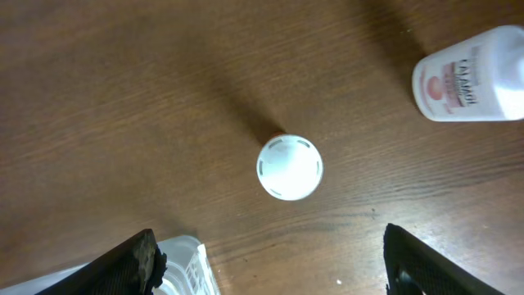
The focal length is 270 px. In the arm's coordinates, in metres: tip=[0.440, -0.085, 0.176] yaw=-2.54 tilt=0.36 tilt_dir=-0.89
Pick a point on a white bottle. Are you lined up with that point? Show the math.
White bottle: pixel (468, 77)
Where the gripper would land: (265, 167)
Gap right in the image ≈ 0.145 m
Gap up in the image ≈ 0.079 m
Image right, in the arm's axes = (cos(yaw), sin(yaw)) = (cos(-2.54), sin(-2.54)) = (-0.824, -0.566)
Image up, in the arm's axes = (-sin(yaw), cos(yaw)) = (0.566, -0.824)
Move = gap right × image right + gap up × image up = 0.145 × (-0.824, -0.566) + 0.079 × (0.566, -0.824) = (-0.075, -0.147) m
New position = tip + move = (0.440, -0.085) + (-0.075, -0.147) = (0.365, -0.232) m
Distance to move = √((-0.075)² + (-0.147)²) = 0.165 m
Lined up (within 0.02 m)? 0.165 ≥ 0.02, so no
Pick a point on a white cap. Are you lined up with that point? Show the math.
White cap: pixel (290, 166)
Where the gripper would land: (265, 167)
Gap right in the image ≈ 0.014 m
Gap up in the image ≈ 0.022 m
Image right, in the arm's axes = (cos(yaw), sin(yaw)) = (cos(-2.54), sin(-2.54)) = (-0.824, -0.566)
Image up, in the arm's axes = (-sin(yaw), cos(yaw)) = (0.566, -0.824)
Move = gap right × image right + gap up × image up = 0.014 × (-0.824, -0.566) + 0.022 × (0.566, -0.824) = (0.001, -0.026) m
New position = tip + move = (0.440, -0.085) + (0.001, -0.026) = (0.441, -0.111) m
Distance to move = √(0.001² + (-0.026)²) = 0.026 m
Lined up (within 0.02 m)? 0.026 ≥ 0.02, so no
